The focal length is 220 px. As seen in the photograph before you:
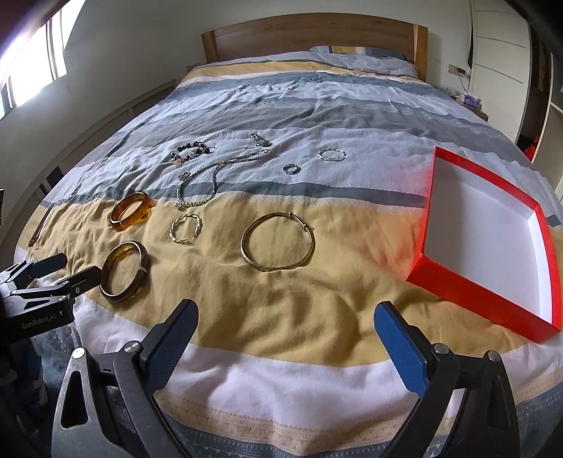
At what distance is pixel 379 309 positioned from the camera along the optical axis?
102mm

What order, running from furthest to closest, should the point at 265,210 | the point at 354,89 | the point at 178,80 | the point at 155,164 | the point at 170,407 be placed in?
the point at 178,80
the point at 354,89
the point at 155,164
the point at 265,210
the point at 170,407

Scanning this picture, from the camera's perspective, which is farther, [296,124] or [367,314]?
[296,124]

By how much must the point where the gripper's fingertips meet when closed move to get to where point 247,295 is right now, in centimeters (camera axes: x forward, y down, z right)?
(3.3, 0.6, -3.1)

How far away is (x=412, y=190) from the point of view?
0.228 m

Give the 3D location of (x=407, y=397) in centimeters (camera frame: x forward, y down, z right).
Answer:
(9.8, 10.4, 8.0)

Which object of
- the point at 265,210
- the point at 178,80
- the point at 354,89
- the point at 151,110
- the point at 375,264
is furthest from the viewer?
the point at 178,80

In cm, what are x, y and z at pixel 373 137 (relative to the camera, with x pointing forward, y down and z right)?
(31.8, -17.4, 14.7)

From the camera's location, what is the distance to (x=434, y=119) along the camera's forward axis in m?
0.396

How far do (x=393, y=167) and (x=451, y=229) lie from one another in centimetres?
12.0

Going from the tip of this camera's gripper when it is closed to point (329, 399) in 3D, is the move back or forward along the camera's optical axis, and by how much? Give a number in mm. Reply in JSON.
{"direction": "back", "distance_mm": 21}

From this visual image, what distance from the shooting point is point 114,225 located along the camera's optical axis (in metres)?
0.240

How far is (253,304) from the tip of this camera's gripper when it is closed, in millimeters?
42

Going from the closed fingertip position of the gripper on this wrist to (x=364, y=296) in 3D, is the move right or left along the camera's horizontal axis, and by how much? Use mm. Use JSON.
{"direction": "right", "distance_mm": 60}

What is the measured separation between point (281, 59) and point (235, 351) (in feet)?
5.103

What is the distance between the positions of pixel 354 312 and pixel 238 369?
9.6 cm

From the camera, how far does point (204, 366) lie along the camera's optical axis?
13.2 centimetres

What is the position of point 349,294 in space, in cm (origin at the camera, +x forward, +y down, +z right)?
(16.0, 4.2, 4.9)

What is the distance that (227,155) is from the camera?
12.32 inches

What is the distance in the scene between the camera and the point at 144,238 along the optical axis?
0.216 metres

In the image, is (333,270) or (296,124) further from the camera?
(296,124)

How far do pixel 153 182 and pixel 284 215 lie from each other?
0.242 m

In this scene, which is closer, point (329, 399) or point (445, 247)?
point (329, 399)

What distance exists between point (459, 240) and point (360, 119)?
0.315 metres

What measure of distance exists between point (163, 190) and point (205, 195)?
3.39 inches

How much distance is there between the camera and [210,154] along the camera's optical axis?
1.073 ft

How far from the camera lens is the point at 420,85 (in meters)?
0.780
